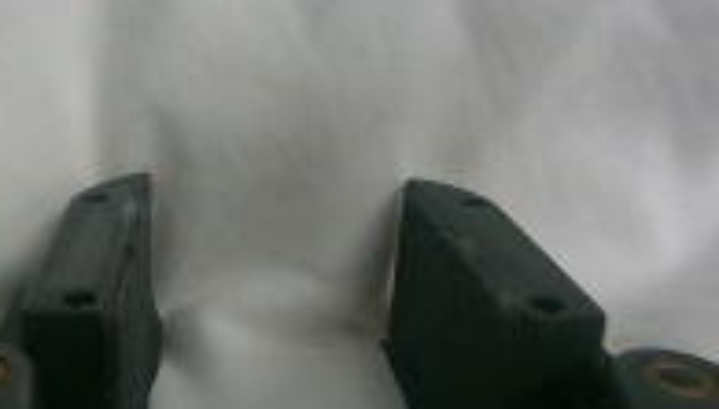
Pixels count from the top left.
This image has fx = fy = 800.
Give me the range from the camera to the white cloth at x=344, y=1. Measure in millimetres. 118 millimetres
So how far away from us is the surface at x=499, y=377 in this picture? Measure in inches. 3.1 inches
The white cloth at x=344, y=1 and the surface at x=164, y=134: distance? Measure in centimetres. 3.2 centimetres
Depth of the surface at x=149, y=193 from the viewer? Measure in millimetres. 104 millimetres
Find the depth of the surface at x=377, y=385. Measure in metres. 0.106 metres
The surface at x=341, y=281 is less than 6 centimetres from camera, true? no
